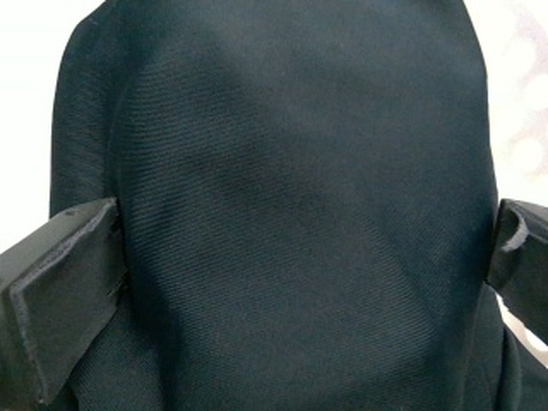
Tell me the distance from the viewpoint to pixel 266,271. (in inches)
3.1
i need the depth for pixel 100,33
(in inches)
3.5
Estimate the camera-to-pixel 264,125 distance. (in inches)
3.0
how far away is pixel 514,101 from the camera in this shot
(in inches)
5.2
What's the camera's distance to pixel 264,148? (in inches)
3.0
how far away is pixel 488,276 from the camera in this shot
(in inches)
3.5
